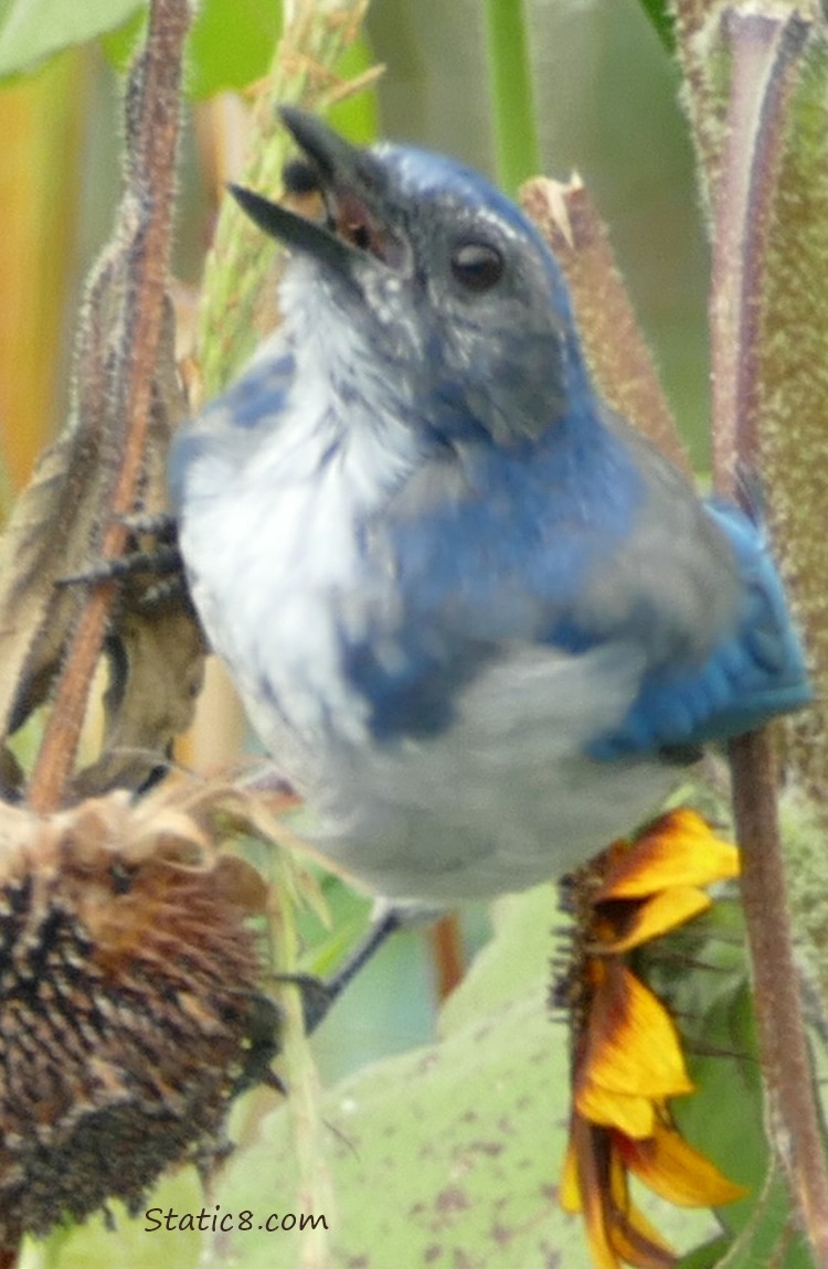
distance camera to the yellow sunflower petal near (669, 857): 46.9 cm
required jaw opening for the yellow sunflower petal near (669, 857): 1.0 cm
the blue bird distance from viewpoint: 47.1 cm
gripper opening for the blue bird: 7.1 cm
